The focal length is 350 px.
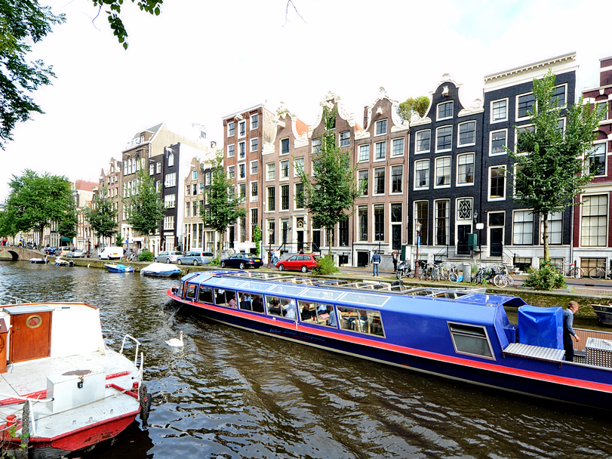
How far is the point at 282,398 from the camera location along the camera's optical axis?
8996mm

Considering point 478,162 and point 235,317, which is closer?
point 235,317

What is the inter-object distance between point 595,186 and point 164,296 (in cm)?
3247

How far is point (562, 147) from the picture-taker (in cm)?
1874

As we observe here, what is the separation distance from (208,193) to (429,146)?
24995 millimetres

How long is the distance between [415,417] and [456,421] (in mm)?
926

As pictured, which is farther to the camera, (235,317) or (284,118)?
(284,118)

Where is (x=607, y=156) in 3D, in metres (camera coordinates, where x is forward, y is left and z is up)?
(24.22, -22.72, 5.46)

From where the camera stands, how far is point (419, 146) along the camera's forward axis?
32.0 meters

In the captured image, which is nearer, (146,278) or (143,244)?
(146,278)

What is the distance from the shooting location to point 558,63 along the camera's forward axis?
1006 inches

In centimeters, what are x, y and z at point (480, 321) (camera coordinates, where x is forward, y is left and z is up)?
(886, -471, -249)

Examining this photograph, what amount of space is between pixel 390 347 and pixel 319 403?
313cm

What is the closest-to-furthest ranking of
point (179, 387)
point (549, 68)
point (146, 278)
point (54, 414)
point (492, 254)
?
1. point (54, 414)
2. point (179, 387)
3. point (549, 68)
4. point (492, 254)
5. point (146, 278)

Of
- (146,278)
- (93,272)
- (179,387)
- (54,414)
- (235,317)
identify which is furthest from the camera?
(93,272)

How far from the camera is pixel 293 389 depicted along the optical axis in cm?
951

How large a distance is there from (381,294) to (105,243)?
239 ft

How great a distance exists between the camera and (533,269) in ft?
63.0

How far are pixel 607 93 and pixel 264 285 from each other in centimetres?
2881

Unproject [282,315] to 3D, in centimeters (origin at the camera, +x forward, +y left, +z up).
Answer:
(1411, 85, -350)

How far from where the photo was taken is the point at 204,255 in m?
41.5

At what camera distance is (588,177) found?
19246 mm

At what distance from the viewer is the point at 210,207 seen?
41.7m
